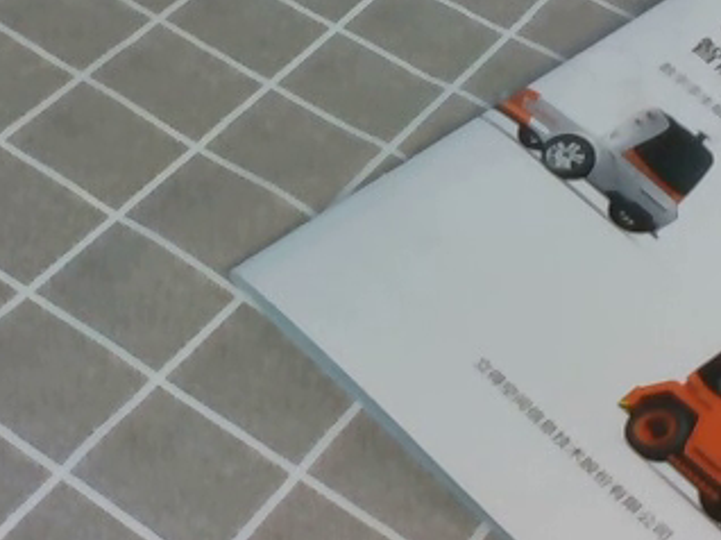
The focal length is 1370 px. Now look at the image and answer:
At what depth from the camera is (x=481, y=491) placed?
0.37 meters

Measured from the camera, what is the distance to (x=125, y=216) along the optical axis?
0.42 meters

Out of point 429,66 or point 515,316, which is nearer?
point 515,316

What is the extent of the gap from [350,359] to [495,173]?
9.1 centimetres

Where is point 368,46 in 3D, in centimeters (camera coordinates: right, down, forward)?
(0.3, -7.9, 48.5)

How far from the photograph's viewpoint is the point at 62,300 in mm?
396

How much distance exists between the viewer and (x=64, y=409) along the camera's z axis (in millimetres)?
373

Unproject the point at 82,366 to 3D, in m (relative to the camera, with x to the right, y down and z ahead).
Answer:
(-0.078, 0.027, 0.383)

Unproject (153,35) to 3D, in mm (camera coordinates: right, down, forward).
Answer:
(-71, -81, 474)

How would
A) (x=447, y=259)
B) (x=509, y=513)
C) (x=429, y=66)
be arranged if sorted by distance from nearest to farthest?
(x=509, y=513), (x=447, y=259), (x=429, y=66)

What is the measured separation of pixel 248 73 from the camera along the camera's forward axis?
0.47 meters

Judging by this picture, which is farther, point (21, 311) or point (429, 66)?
point (429, 66)

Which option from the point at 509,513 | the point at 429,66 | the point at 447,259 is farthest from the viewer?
the point at 429,66

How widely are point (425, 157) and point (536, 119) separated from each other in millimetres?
44

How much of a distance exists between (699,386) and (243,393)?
13.3cm

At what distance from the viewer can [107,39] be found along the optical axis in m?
0.47

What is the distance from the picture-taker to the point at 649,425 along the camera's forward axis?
1.287 feet

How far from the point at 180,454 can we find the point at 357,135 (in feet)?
0.45

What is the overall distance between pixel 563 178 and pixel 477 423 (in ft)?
0.34

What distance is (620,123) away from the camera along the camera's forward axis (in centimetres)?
47.0

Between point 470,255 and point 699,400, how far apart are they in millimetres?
80

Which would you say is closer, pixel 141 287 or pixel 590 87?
pixel 141 287

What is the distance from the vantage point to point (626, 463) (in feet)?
1.25
